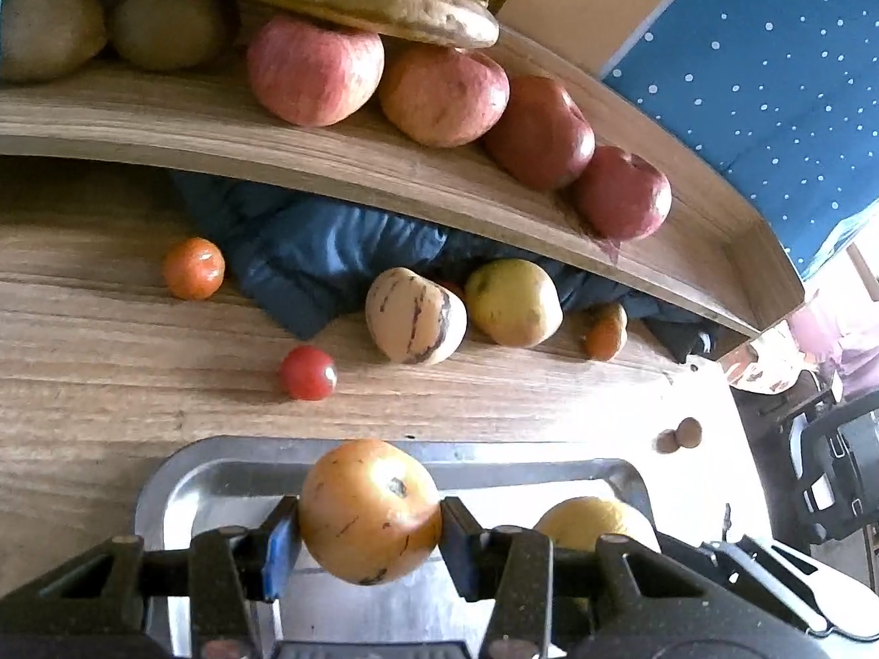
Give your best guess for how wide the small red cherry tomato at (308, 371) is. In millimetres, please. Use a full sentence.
The physical width of the small red cherry tomato at (308, 371) comes out to 25 mm.

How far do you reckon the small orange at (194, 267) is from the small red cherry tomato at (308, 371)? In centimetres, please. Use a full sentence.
The small orange at (194, 267) and the small red cherry tomato at (308, 371) sit about 7.0 cm from each other.

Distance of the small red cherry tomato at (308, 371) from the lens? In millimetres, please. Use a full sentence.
The range from the camera to the small red cherry tomato at (308, 371) is 212 mm.

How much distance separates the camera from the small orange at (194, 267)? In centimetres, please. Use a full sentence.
From the viewpoint of this photo, the small orange at (194, 267) is 20.3 cm away.

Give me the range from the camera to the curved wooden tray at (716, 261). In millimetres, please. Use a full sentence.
The curved wooden tray at (716, 261) lies at roughly 394 mm from the camera.

